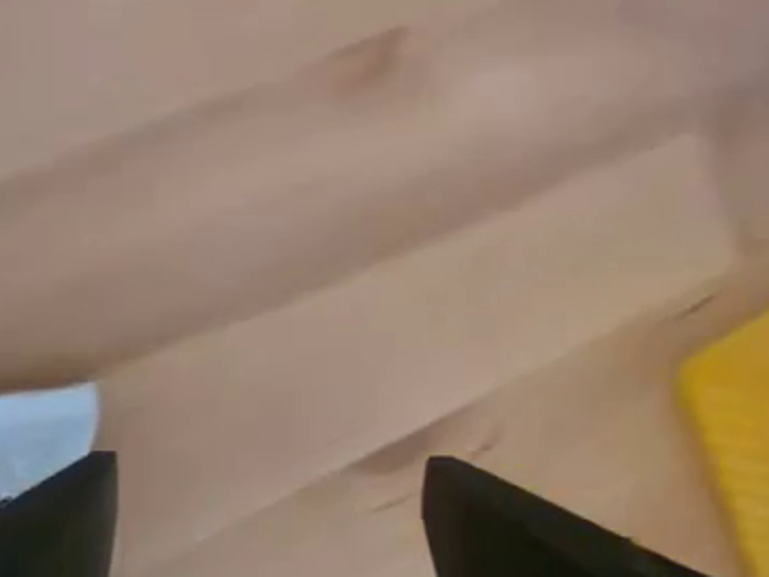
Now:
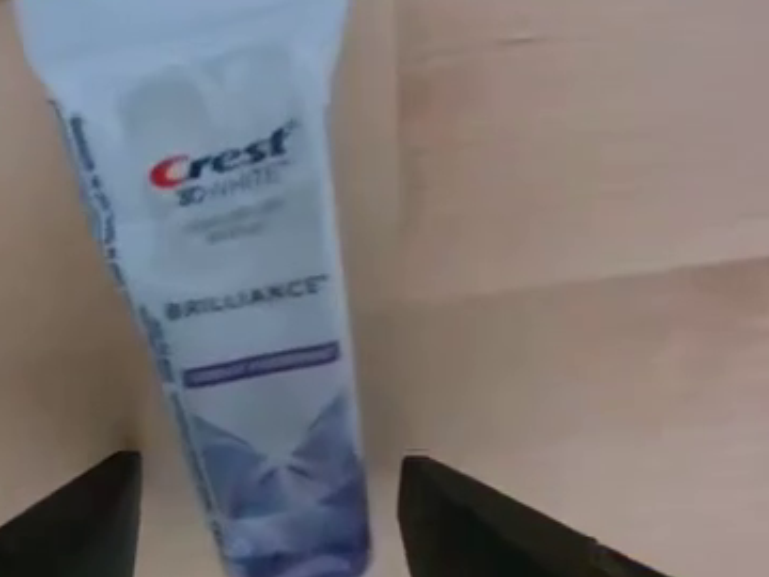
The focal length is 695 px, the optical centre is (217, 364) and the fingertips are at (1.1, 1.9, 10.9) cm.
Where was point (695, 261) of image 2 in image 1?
[303, 483]
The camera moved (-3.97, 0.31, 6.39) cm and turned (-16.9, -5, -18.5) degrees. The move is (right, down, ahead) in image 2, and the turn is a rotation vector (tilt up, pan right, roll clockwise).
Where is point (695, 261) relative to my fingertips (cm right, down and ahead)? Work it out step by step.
In image 1: (303, 483)
Lens distortion: small
Corrected for the turn = (303, 483) rotated by (16.9, 5, 18.5) degrees = (354, 311)
Disparity in x = 354 - 695 = -341 px
Pixels from centre = 354 - 217 = 137 px
Depth = (focal length * move right - pixels from centre * move ahead) / disparity = (695 * (-3.97) - 137 * 6.39) / (-341) = (-2759.15 - 875.43) / (-341) = -3634.58 / (-341) = 10.7 cm
Right of the camera = (x - centre x) * depth / focal length = (695 - 217) * 10.7 / 695 = 7.4 cm
Down from the camera = (y - centre y) * depth / focal length = (261 - 364) * 10.7 / 695 = -1.6 cm
Offset = (right, down, depth) - fingertips = (7.4, -1.6, 10.7) - (1.1, 1.9, 10.9) = (6.3, -3.5, -0.2) cm
Is that point where the fingertips would close? no
